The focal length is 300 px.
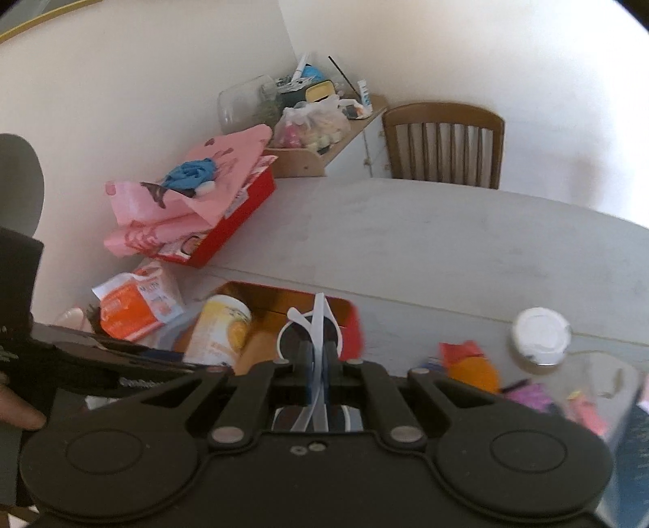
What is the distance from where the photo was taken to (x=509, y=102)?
791 mm

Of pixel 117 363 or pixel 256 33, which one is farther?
pixel 256 33

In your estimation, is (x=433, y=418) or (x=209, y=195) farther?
(x=209, y=195)

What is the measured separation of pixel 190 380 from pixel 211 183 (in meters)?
0.46

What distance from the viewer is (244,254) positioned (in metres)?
0.53

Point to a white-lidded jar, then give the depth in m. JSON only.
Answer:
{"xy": [539, 335], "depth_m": 0.258}

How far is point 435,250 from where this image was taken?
1.379ft

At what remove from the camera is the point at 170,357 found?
0.764 ft

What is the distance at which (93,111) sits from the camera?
1.414 feet

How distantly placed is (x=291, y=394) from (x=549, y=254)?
446 mm

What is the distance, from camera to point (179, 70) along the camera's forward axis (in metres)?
0.58

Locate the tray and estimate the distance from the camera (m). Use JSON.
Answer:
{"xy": [349, 325], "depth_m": 0.288}

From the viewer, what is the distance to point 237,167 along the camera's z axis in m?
0.50

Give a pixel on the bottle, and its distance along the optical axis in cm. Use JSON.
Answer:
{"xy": [221, 332], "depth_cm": 24.2}

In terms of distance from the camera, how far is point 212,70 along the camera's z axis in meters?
0.68

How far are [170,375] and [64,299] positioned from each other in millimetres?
552

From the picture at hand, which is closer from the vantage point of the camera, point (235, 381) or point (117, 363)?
point (235, 381)

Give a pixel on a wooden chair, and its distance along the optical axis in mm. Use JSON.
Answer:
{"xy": [442, 142], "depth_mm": 995}

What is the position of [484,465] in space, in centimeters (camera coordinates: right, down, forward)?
(3.1, 3.5, 4.2)

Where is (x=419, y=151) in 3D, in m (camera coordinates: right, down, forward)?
(0.389, -0.487, 1.056)

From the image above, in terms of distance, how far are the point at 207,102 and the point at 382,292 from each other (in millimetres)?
710
